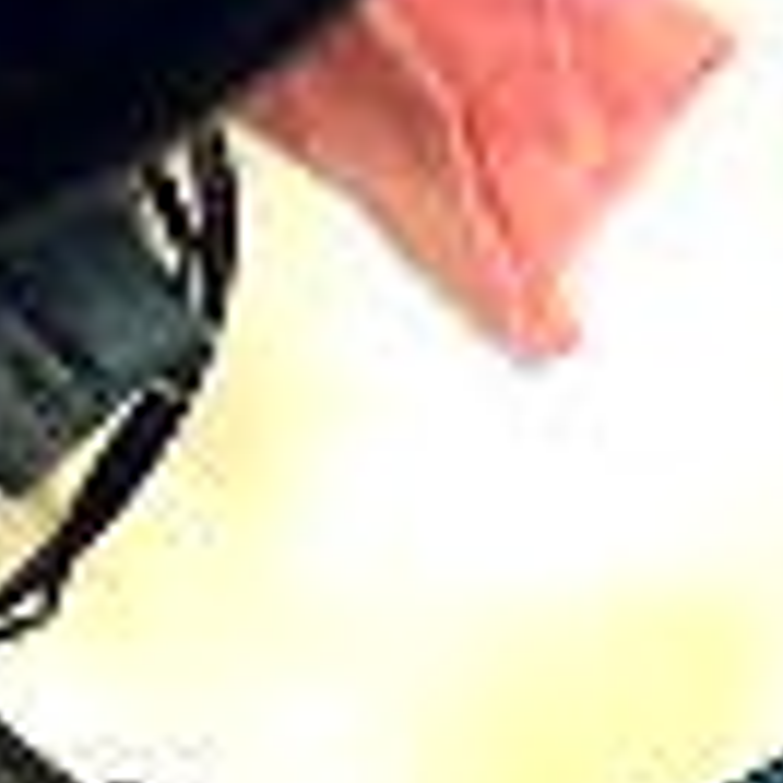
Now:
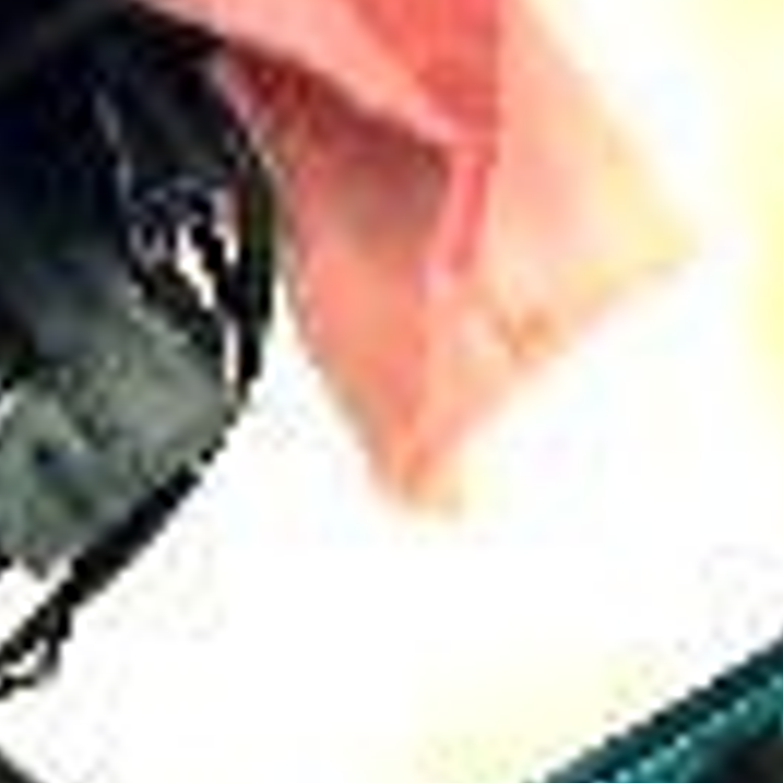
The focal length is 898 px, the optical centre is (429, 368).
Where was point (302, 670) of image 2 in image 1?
[329, 748]
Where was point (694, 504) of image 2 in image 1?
out of view
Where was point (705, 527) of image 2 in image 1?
out of view
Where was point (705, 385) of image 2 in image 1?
out of view
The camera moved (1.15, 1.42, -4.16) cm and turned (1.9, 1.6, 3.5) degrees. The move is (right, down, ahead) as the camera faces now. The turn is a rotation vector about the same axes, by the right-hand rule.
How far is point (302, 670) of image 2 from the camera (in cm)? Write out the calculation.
Same point in image 1: (329, 748)
Lens distortion: too large to triangulate
Estimated depth ≈ 23.8 cm
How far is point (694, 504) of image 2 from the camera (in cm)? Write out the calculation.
Same point in image 1: out of view, so can't triangulate
Estimated depth ≈ 27.6 cm
